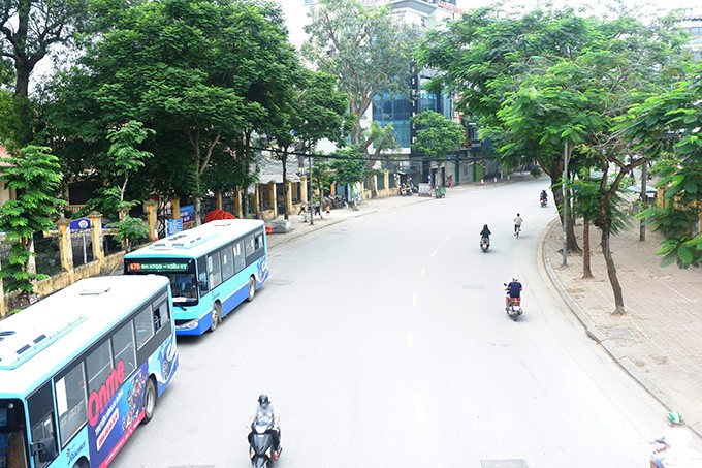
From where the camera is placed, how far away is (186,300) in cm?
1673

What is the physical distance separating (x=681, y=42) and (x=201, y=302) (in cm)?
2385

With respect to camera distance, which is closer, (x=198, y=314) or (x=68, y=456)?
(x=68, y=456)

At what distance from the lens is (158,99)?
2631 centimetres

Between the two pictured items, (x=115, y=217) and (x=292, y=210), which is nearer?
(x=115, y=217)

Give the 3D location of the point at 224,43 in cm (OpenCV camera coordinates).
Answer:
(-549, -824, 2908)

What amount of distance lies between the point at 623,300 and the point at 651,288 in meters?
2.47

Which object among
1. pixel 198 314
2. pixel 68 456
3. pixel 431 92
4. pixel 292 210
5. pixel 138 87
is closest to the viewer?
pixel 68 456

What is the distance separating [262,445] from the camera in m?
9.70

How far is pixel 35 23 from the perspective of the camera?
3023cm

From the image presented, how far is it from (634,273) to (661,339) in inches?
375

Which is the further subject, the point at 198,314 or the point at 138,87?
the point at 138,87

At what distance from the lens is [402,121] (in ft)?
239

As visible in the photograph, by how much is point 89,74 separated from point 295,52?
9.67 metres

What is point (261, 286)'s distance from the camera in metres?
23.5

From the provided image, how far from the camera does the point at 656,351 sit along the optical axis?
15.5m

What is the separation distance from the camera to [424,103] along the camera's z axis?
240 ft

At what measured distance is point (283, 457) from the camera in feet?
34.6

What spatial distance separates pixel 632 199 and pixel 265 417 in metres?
45.0

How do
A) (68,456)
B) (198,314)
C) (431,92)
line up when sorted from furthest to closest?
1. (431,92)
2. (198,314)
3. (68,456)

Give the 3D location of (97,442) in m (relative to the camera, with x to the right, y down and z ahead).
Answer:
(-3.65, 3.00, 9.64)

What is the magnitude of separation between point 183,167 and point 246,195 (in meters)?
9.97

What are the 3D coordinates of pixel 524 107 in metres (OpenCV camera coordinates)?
(4.78, -3.46, 18.44)
